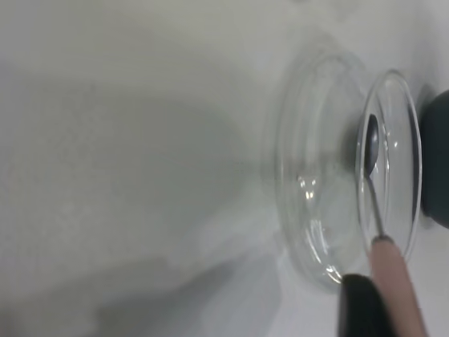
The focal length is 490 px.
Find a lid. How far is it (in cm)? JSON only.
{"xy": [321, 104], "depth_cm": 18.2}
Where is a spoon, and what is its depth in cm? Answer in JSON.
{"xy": [371, 140], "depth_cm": 21.9}
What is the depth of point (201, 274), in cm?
12.3
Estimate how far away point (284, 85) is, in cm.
15.8
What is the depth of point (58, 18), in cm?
8.8
